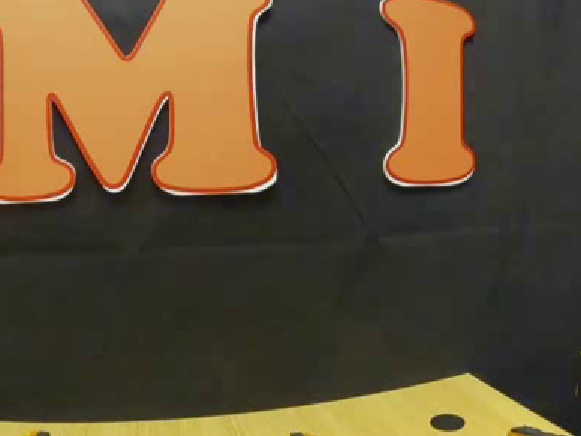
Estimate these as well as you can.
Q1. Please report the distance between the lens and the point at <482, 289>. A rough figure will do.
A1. 0.76 meters

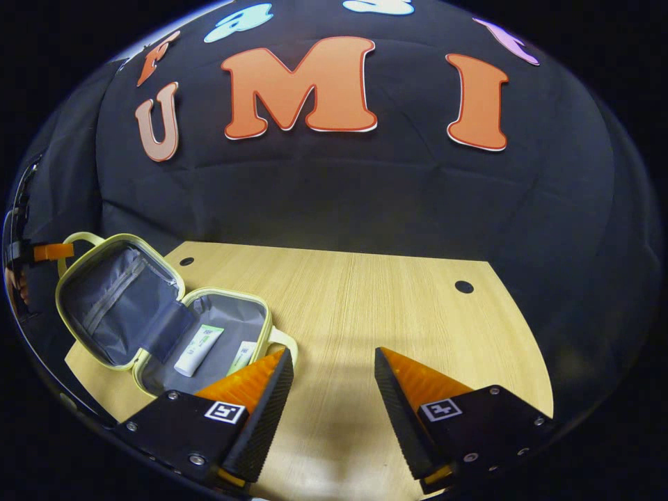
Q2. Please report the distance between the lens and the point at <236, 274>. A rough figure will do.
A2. 0.55 meters

